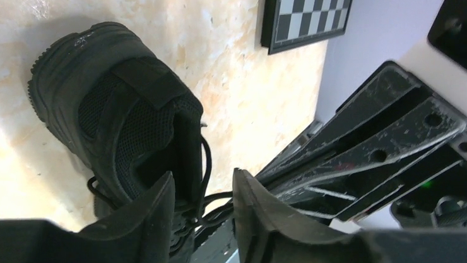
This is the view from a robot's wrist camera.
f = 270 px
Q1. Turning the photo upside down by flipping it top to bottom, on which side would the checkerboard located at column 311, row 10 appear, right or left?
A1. right

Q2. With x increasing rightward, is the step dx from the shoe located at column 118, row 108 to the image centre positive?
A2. yes

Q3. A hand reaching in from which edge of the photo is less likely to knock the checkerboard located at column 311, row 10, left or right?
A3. left

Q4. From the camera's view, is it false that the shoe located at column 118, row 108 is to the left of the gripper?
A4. no

